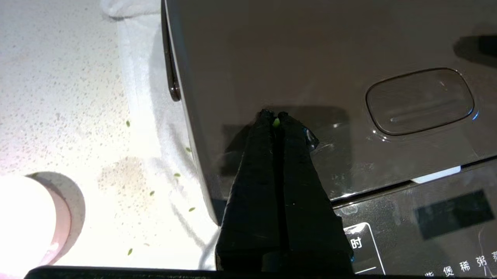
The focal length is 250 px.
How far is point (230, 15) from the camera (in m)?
0.20
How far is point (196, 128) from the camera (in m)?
0.18
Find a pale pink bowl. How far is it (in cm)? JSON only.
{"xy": [34, 224], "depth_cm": 31.1}
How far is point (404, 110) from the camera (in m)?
0.15
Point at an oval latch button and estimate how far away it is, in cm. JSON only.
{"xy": [419, 100], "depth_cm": 15.5}
